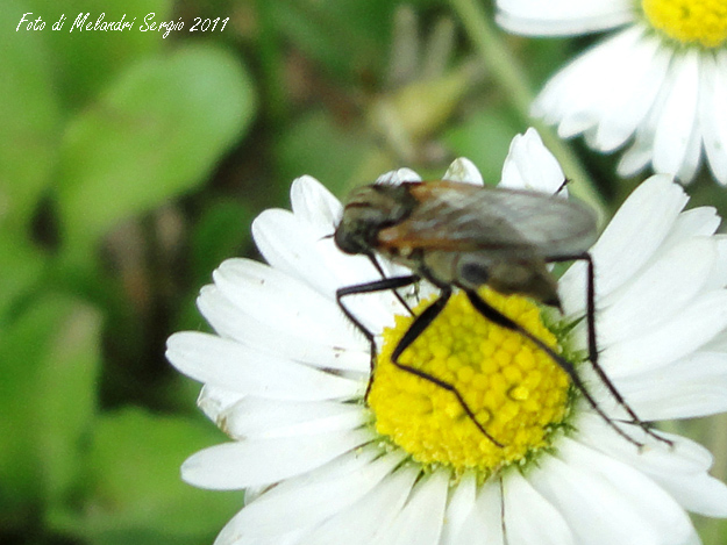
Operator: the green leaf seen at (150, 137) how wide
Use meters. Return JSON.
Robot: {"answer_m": 0.007}
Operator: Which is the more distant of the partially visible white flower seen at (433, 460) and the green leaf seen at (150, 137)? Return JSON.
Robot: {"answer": "green leaf"}
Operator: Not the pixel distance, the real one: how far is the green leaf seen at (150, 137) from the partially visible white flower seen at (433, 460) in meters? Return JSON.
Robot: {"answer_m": 0.033}
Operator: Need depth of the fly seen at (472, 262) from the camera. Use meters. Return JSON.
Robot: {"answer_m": 0.051}
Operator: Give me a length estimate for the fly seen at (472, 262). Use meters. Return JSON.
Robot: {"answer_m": 0.015}
